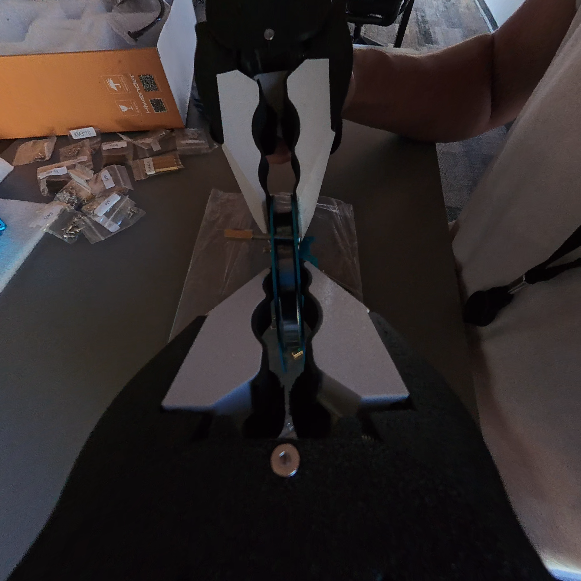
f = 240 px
What's the depth to the spot at (x=7, y=382) (centimetres)? Round it. Number only.

20

How far is the spot at (x=387, y=162) from me, looking through this camera (centimetres)? Round it. Number only.

33

So how far away from us is the spot at (x=347, y=252) in this picture (centimetres)? Round it. Number only.

26

Work out how far the spot at (x=463, y=20) is from the camera's viewpoint. In centimetres, please. Round it. Number only.

250

